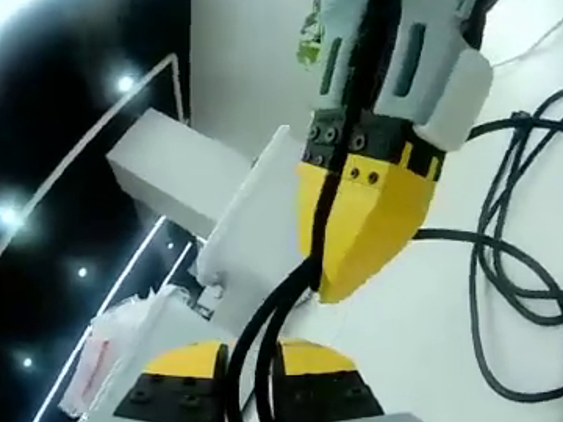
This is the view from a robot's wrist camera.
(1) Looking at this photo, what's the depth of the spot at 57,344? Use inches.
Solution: 144.9
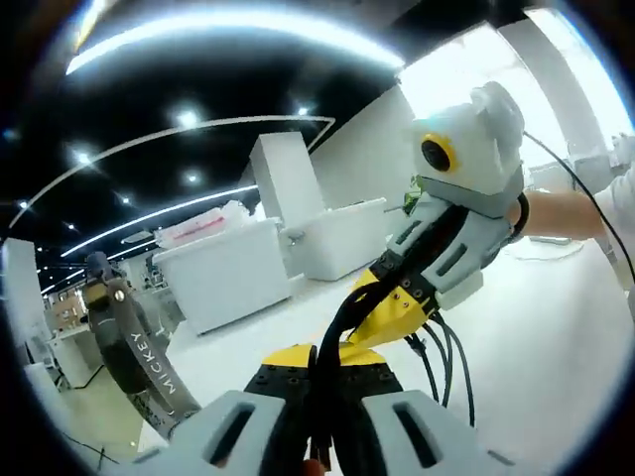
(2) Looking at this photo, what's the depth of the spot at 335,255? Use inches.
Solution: 28.3
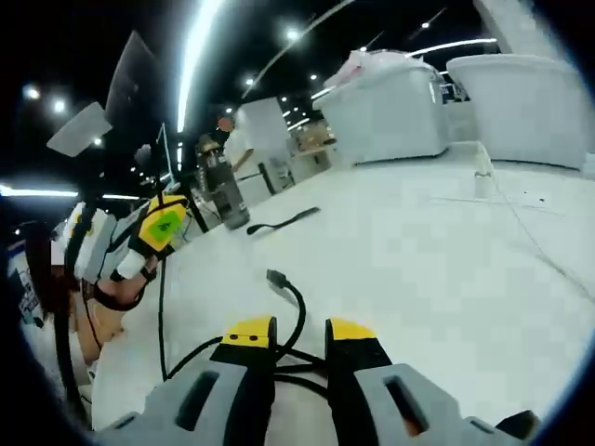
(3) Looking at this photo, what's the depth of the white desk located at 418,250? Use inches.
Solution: 6.7
